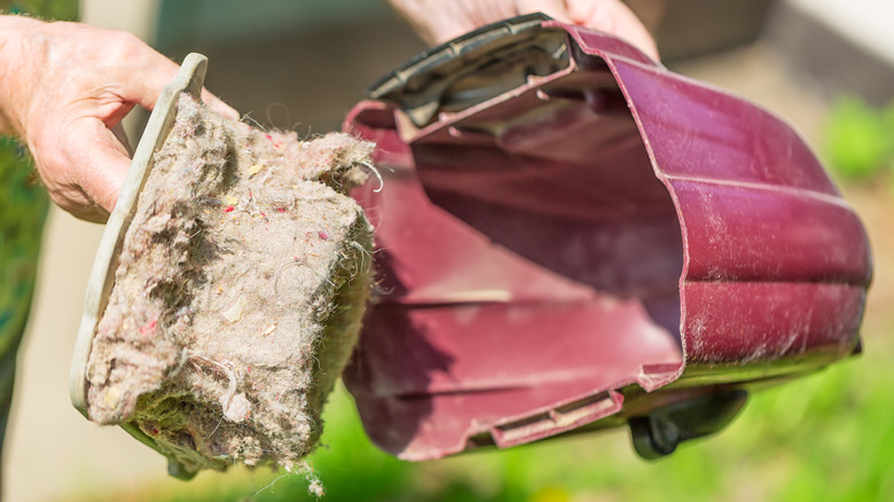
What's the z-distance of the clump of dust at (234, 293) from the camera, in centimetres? The camera is 51.1 centimetres from the clump of dust at (234, 293).
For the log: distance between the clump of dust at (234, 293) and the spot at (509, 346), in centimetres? Estimated: 28.2 centimetres.
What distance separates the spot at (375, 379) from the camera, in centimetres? The depth is 67.5 centimetres.
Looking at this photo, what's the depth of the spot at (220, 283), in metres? That's 0.511 metres.
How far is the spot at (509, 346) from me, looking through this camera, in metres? Close to 0.762 metres.
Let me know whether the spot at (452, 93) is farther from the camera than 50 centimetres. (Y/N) Y
